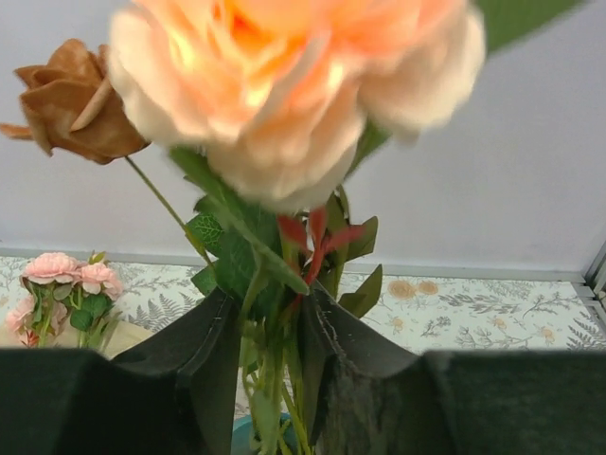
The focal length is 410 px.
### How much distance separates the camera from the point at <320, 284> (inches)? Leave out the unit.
5.1

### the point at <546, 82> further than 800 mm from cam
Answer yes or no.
no

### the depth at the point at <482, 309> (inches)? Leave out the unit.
23.7

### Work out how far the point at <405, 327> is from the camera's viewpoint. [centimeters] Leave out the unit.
57.5

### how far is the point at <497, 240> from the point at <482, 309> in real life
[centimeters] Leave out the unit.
11.9

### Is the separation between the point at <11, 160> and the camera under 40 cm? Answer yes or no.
no

